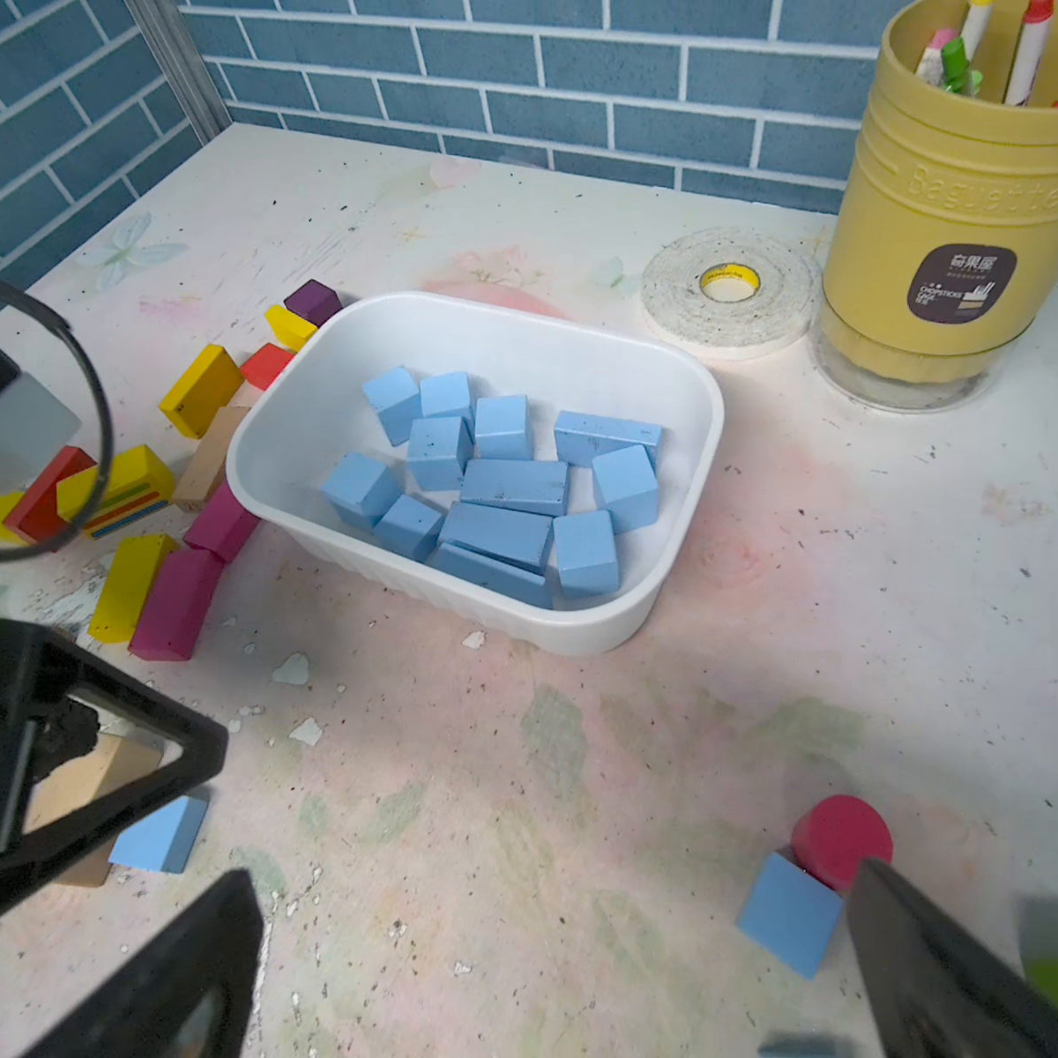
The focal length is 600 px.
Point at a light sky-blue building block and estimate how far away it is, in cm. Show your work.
Pixel: (514, 486)
Opposite edges: (462, 485), (568, 489)
Span in the image = √((568 − 462)² + (489 − 485)²) = 106 px
Actual span ≈ 6.3 cm
Depth = focal length × actual span ÷ span in the image = 600 × 6.3 ÷ 106 = 35.7 cm
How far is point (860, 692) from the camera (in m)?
0.28
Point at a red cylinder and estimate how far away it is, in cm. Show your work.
Pixel: (840, 838)
Opposite edges: (808, 871), (877, 813)
Span in the image = √((877 − 808)² + (871 − 813)²) = 90 px
Actual span ≈ 3.4 cm
Depth = focal length × actual span ÷ span in the image = 600 × 3.4 ÷ 90 = 22.7 cm
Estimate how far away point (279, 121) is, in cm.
68.1
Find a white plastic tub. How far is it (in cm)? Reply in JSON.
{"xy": [599, 627], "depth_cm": 25.7}
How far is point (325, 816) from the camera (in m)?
0.28
